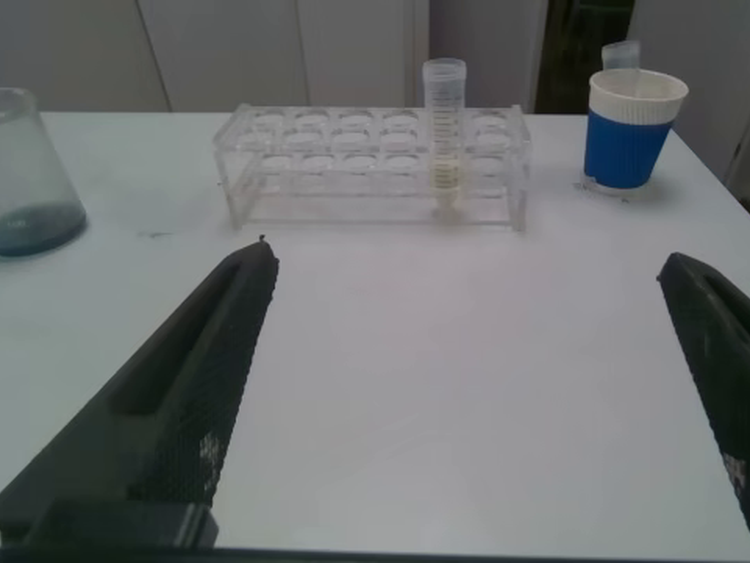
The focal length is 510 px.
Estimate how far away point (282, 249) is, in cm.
39.2
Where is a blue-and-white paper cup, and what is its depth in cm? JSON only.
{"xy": [628, 88], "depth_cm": 43.2}
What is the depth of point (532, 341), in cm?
31.8
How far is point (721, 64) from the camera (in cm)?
140.1
